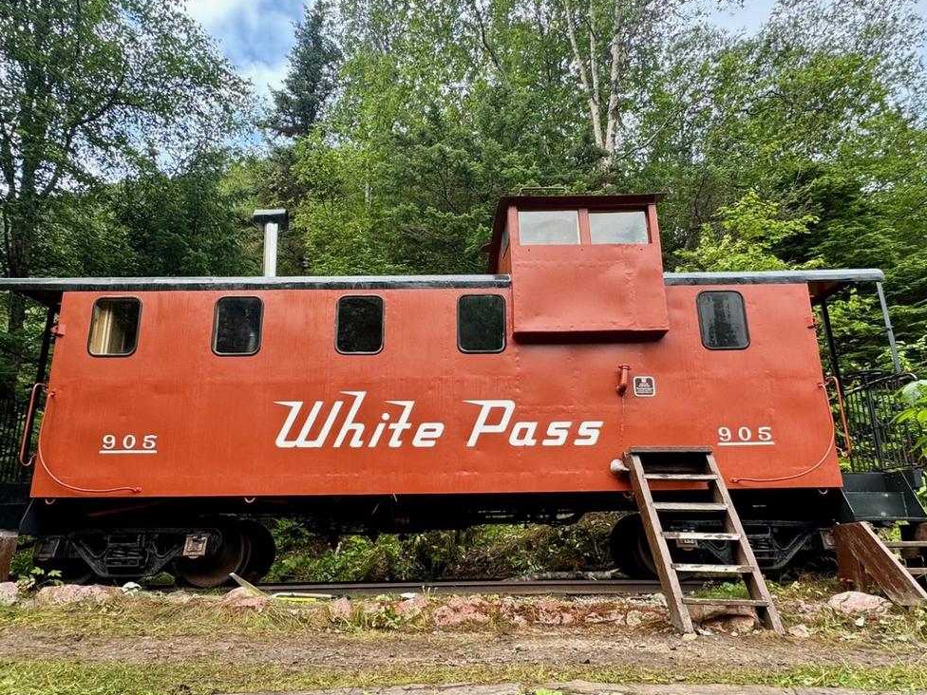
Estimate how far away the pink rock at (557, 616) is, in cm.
478.1
